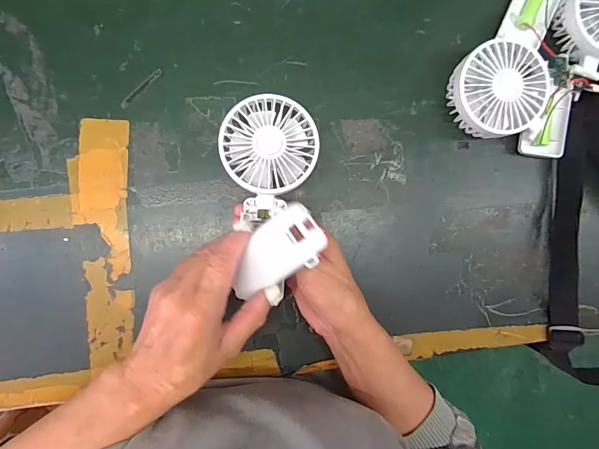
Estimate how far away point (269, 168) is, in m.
0.27
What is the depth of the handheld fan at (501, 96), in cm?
35.8
